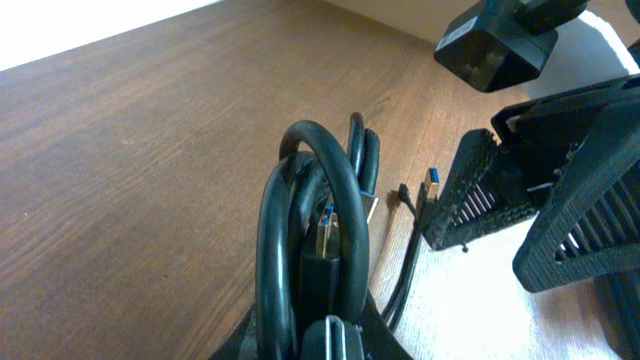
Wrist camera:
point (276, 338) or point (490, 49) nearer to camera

point (276, 338)

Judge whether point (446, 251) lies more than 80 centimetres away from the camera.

no

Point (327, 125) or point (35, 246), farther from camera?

point (327, 125)

